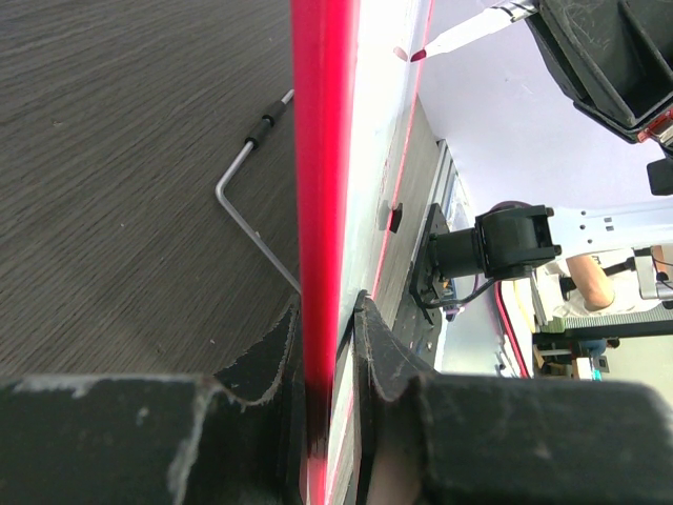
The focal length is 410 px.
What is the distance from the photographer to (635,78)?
19.0 cm

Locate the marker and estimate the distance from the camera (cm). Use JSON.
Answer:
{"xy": [472, 31], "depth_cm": 17.2}

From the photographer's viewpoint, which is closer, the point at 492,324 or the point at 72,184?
the point at 72,184

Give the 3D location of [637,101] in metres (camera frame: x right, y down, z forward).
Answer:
(0.141, -0.072, 0.192)

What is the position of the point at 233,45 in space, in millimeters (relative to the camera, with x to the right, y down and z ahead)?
(-72, -145, 285)

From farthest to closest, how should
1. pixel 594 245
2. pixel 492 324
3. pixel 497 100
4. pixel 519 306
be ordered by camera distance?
pixel 519 306, pixel 492 324, pixel 497 100, pixel 594 245

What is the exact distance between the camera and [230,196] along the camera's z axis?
25.7 centimetres

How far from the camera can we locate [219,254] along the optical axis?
23.9 cm

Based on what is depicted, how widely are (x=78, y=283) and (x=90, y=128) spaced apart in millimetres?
71

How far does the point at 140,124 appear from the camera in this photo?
209 millimetres

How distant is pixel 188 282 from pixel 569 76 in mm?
217

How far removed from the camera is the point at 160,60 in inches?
8.97

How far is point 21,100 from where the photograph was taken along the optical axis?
6.46 inches

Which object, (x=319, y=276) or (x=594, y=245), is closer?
(x=319, y=276)

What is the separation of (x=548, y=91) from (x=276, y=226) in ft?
1.966

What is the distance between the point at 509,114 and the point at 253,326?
2.106ft

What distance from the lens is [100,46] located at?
0.648ft

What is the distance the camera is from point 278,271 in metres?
0.283
